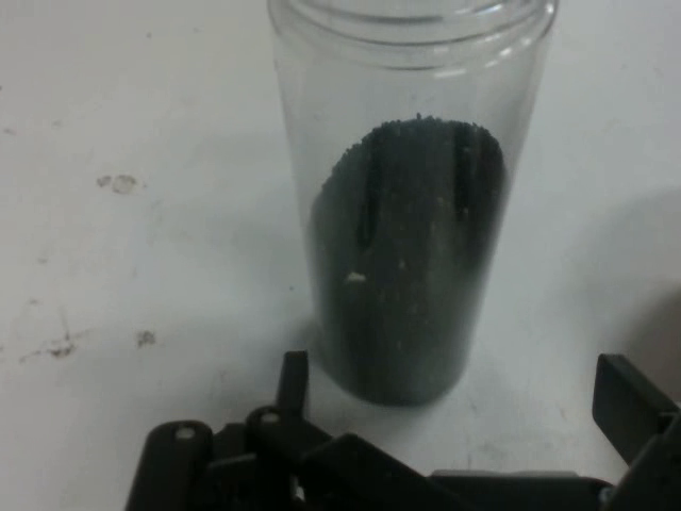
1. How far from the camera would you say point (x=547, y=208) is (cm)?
About 31.7cm
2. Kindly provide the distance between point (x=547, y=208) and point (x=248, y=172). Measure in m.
About 0.154m
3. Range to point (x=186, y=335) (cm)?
About 28.3cm
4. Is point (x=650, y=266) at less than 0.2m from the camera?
No
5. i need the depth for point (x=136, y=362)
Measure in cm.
About 27.7cm
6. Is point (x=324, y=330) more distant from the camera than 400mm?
No
